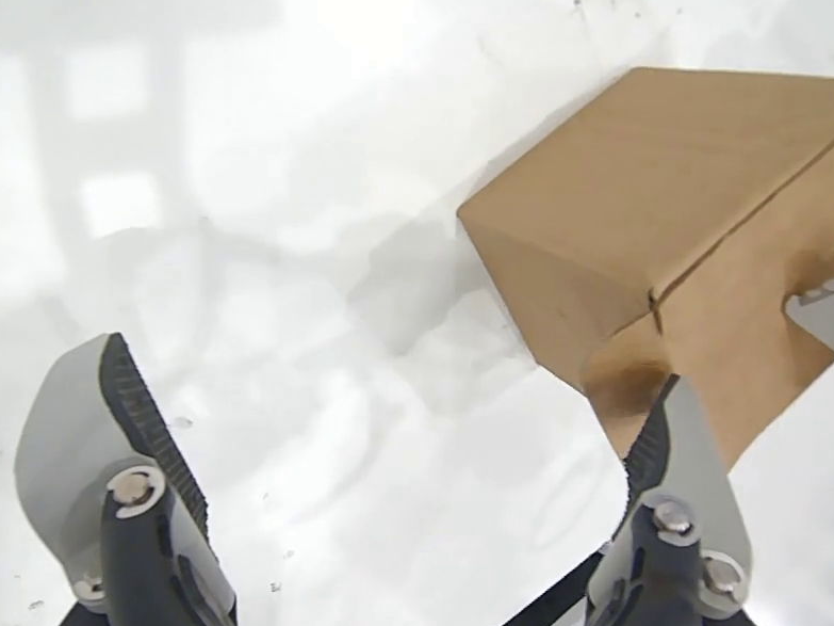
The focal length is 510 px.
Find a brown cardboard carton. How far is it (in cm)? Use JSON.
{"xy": [644, 243], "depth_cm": 11.3}
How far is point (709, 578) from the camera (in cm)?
7.8
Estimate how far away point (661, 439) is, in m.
0.104
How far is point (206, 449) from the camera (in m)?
0.166
